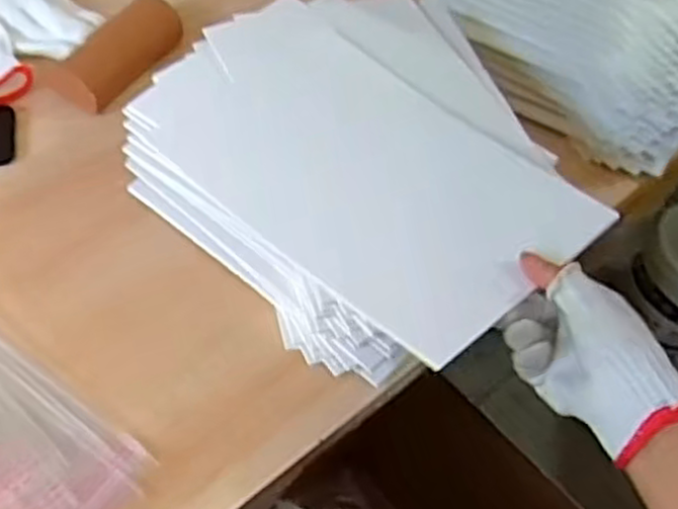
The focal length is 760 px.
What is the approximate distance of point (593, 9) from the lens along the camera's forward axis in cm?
73.2

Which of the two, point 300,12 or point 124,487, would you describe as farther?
point 300,12

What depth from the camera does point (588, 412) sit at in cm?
50.0

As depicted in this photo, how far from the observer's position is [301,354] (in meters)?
0.62

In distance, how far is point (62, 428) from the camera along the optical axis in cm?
53.7

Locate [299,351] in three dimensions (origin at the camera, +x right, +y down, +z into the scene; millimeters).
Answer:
(-35, 81, 619)

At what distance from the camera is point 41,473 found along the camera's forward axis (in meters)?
0.52

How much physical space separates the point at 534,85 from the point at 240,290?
37.1cm

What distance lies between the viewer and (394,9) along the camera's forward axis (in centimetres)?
72.1

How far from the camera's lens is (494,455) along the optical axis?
40.81 inches

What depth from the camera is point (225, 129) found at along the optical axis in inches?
25.05

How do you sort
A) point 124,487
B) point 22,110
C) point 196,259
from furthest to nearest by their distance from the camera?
point 22,110
point 196,259
point 124,487

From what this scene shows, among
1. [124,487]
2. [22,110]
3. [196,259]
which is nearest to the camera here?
[124,487]

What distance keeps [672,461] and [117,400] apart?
0.37 meters

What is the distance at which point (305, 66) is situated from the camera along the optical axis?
67.5 cm

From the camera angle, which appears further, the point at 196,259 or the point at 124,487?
the point at 196,259

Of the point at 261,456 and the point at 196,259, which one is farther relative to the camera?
the point at 196,259

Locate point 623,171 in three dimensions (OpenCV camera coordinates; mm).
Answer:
(275, -79, 802)

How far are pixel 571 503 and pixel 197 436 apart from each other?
1.875ft

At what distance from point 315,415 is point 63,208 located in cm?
29.2

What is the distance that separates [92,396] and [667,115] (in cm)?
57.5

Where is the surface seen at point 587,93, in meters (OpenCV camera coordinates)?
(0.232, -0.152, 0.778)

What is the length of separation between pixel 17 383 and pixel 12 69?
0.33 meters
